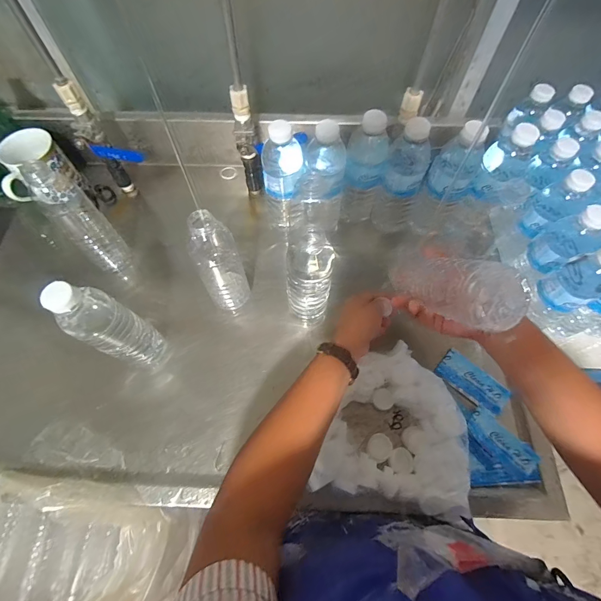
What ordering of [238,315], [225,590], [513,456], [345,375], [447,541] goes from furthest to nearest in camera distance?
[238,315] > [513,456] > [345,375] > [447,541] > [225,590]

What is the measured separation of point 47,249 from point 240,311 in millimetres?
480

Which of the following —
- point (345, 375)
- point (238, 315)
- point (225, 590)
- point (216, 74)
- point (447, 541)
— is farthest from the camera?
point (216, 74)

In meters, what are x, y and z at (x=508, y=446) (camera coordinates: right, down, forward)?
(0.284, 0.200, 0.465)

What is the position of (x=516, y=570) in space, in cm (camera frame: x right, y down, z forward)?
(17.1, 21.3, 26.9)

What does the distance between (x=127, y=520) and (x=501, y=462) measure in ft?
1.62

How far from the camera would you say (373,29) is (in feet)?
2.15

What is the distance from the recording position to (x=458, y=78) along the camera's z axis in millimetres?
590

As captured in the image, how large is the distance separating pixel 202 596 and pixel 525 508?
1.370 feet

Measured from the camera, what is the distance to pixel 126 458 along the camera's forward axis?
46.8cm

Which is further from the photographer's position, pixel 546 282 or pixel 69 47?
pixel 69 47

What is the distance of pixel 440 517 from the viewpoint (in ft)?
1.38

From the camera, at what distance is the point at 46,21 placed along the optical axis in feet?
1.80

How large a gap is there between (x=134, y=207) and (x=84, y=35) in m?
0.29

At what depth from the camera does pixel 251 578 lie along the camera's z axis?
243 mm

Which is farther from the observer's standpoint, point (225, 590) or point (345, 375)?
point (345, 375)

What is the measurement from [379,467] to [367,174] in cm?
41.1

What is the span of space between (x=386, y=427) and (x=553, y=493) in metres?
0.22

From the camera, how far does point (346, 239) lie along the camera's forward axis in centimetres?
60.6

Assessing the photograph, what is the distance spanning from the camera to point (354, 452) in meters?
0.44

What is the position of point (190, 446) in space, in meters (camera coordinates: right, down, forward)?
(-0.156, 0.207, 0.484)

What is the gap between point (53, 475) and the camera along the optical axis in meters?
0.46

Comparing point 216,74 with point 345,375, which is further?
point 216,74
